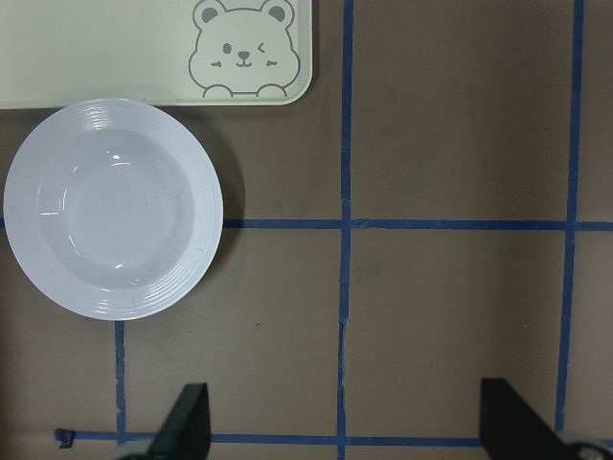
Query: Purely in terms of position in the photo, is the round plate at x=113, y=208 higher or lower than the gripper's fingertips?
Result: higher
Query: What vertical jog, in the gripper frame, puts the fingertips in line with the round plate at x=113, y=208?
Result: 4.6 cm up
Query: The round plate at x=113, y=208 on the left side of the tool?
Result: yes
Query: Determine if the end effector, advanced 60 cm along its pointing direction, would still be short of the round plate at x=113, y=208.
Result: no
